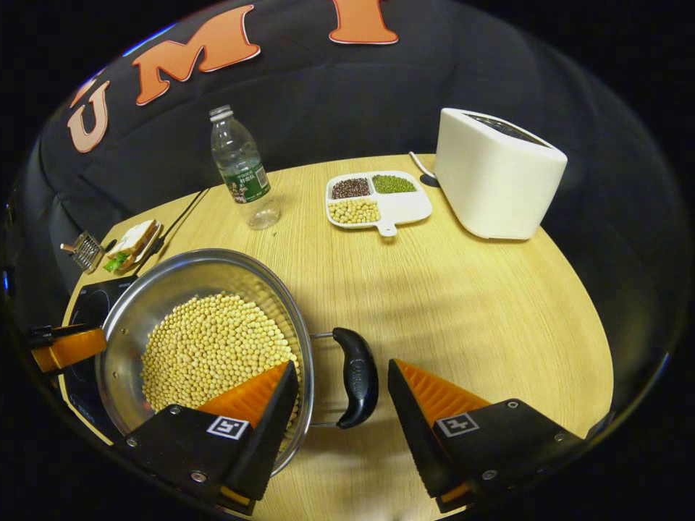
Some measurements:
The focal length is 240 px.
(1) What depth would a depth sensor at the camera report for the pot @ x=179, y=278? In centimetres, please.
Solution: 21.6 cm.
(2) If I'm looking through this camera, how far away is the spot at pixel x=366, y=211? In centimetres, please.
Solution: 32.1 cm.
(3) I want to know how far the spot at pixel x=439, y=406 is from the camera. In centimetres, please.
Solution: 8.3 cm.
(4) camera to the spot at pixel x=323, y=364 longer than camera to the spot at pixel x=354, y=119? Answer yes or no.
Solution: No.
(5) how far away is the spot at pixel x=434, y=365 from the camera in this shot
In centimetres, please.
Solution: 18.2 cm.
